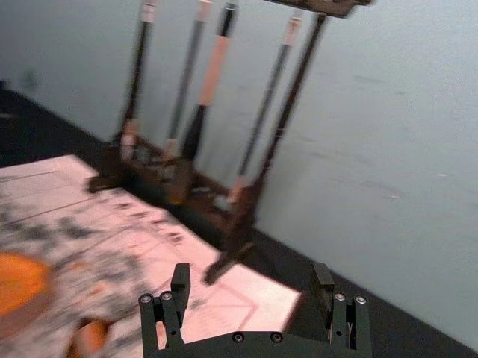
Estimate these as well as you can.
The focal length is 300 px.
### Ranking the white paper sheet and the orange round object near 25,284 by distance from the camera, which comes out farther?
white paper sheet

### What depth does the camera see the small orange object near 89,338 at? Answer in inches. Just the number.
7.7

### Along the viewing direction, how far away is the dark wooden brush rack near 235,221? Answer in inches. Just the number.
14.5

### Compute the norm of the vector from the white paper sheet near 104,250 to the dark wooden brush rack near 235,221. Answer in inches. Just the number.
6.5

